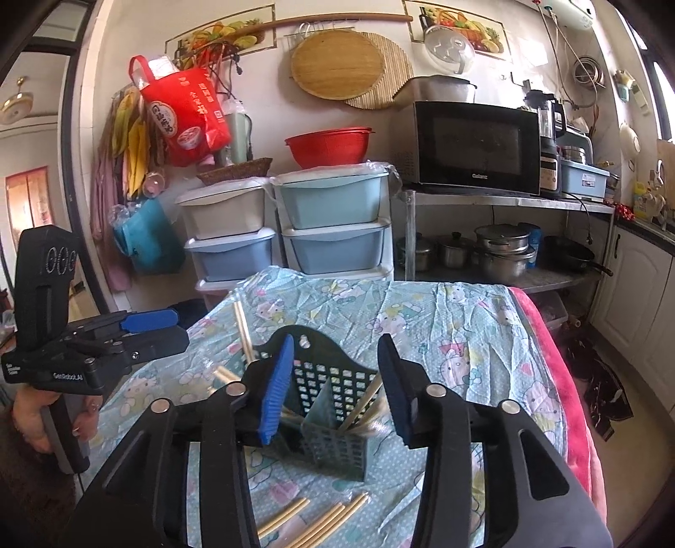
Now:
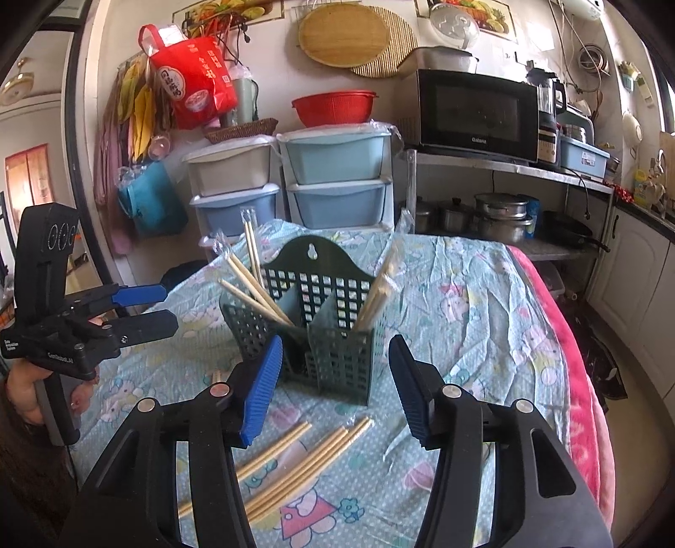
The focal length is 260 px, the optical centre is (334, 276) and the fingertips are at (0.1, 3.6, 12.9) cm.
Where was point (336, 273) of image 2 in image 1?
[330, 363]
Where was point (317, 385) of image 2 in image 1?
[314, 462]
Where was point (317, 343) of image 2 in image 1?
[313, 429]
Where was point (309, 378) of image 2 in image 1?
[306, 456]
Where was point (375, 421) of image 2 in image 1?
[371, 497]
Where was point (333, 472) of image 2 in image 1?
[331, 543]
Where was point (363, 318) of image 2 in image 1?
[361, 416]
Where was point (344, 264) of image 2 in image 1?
[339, 356]
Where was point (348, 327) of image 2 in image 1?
[344, 409]
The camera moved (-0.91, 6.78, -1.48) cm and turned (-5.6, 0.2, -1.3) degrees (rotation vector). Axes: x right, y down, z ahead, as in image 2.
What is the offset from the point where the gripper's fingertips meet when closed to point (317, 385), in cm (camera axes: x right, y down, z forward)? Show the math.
Same point in image 1: (314, 462)
Lens distortion: too large to triangulate
Depth ≈ 28.7 cm
Right of the camera ≈ -2.1 cm
Down from the camera ≈ 12.9 cm
From the fingertips = (right, down, depth) - fingertips = (-2.1, 12.9, 28.7) - (0.1, 3.6, 12.9) = (-2.2, 9.3, 15.8) cm
Would closing now pinch that exact spot? no
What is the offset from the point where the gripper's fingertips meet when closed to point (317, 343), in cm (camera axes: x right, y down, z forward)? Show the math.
Same point in image 1: (313, 429)
Lens distortion: too large to triangulate
Depth ≈ 24.5 cm
Right of the camera ≈ -1.7 cm
Down from the camera ≈ 6.5 cm
From the fingertips = (right, down, depth) - fingertips = (-1.7, 6.5, 24.5) - (0.1, 3.6, 12.9) = (-1.8, 2.9, 11.6) cm
Would closing now pinch that exact spot? no
